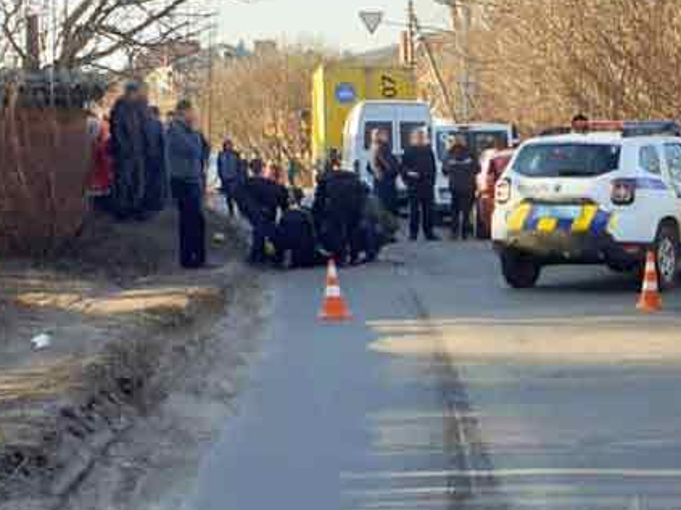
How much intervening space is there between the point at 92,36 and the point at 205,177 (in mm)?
5577

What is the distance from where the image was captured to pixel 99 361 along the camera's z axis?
11.6m

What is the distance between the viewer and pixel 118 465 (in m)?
8.89

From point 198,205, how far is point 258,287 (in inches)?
49.2

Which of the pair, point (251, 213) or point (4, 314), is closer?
point (4, 314)

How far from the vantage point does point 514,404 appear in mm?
10349

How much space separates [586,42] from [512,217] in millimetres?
12544

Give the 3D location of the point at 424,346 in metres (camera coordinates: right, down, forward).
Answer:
(0.69, 0.75, 13.26)

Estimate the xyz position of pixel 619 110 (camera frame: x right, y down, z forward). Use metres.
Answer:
(5.10, -2.65, 29.32)

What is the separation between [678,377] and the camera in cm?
1127

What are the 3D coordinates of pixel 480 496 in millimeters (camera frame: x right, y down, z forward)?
(672, 1156, 7787)

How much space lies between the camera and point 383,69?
37.9 meters

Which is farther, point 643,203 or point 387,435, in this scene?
point 643,203

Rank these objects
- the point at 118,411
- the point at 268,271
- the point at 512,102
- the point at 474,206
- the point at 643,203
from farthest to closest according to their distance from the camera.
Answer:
the point at 512,102
the point at 474,206
the point at 268,271
the point at 643,203
the point at 118,411

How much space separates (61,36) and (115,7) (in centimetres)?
218

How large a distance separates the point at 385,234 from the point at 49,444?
1371 centimetres

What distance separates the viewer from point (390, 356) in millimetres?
12754

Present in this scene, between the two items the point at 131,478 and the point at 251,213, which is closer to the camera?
the point at 131,478

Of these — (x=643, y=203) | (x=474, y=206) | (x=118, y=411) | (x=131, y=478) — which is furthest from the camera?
(x=474, y=206)

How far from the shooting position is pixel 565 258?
673 inches

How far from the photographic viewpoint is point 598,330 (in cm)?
1397

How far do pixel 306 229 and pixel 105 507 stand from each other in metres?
13.0

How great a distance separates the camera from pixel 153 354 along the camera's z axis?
12689mm
